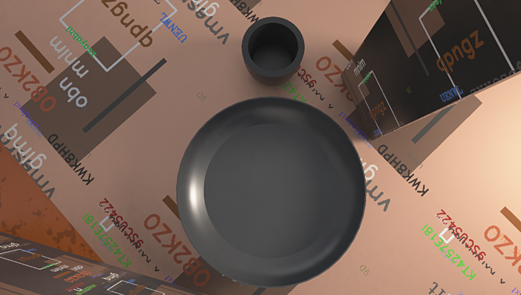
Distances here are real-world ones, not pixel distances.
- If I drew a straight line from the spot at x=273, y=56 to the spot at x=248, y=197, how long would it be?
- 12 centimetres
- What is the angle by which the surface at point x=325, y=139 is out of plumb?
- 54 degrees
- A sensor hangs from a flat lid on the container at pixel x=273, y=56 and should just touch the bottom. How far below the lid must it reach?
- 3 centimetres
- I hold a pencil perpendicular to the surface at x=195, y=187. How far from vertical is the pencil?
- 36 degrees
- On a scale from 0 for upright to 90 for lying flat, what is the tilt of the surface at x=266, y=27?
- 2 degrees
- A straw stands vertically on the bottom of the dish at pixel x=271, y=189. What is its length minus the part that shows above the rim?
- 2 centimetres
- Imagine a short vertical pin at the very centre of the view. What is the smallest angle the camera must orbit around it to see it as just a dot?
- 7 degrees
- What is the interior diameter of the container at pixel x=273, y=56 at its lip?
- 4 centimetres
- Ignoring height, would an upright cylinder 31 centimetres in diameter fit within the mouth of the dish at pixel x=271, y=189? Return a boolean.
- false
